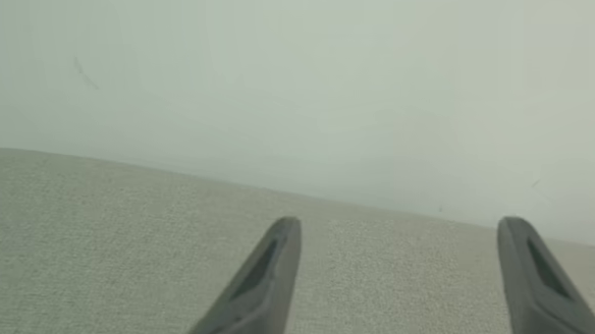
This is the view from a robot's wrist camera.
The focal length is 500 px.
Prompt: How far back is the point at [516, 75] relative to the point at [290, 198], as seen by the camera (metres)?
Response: Roughly 0.095m.

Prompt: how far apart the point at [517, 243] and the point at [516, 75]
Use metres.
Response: Roughly 0.544m.

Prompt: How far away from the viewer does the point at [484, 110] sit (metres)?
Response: Roughly 0.587m.

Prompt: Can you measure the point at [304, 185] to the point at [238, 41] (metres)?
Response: Roughly 0.194m.

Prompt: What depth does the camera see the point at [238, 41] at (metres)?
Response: Roughly 0.571m.

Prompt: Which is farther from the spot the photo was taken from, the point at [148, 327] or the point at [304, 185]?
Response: The point at [304, 185].

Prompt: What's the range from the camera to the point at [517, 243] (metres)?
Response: Roughly 0.085m.

